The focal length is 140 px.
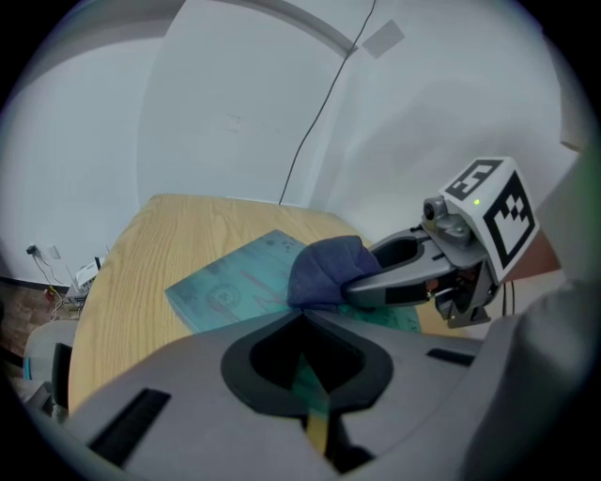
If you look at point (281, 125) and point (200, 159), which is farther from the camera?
point (281, 125)

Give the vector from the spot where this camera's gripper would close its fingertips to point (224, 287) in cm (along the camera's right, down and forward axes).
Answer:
(-7.8, -1.0, 1.0)

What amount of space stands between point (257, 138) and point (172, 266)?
48.0cm

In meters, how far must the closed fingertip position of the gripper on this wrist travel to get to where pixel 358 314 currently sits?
0.06

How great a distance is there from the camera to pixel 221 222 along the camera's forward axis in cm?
24.9

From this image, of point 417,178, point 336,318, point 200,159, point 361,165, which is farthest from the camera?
point 361,165

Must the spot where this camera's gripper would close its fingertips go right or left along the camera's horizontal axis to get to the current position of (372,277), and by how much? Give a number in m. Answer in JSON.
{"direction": "right", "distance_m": 0.057}

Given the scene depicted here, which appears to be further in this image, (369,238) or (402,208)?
(369,238)

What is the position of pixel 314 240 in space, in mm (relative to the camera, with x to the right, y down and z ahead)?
(32, -1, 316)

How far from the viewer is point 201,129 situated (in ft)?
1.06

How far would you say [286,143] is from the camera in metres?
0.47

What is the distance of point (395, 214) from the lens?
0.40 metres

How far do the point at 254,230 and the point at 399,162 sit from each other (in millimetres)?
476

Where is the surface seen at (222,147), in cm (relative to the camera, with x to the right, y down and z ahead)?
(-25.9, -30.8, 38.7)

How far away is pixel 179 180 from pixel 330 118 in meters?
0.60

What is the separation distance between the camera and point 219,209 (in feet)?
0.94

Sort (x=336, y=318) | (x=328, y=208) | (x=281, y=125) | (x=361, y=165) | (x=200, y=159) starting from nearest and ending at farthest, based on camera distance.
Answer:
(x=336, y=318), (x=200, y=159), (x=281, y=125), (x=361, y=165), (x=328, y=208)

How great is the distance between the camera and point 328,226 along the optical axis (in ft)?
1.39

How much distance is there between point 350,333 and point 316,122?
648 millimetres

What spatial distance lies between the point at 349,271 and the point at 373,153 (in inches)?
20.13

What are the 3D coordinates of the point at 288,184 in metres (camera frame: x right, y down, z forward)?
(-0.047, -0.234, 0.568)

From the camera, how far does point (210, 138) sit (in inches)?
13.92

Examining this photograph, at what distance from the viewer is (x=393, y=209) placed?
40.0 centimetres

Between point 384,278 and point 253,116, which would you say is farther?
point 253,116

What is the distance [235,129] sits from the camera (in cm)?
37.1

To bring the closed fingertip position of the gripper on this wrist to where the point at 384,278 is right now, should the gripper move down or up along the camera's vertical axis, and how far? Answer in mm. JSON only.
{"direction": "up", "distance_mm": 21}

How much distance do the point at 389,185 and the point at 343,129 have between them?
0.30 meters
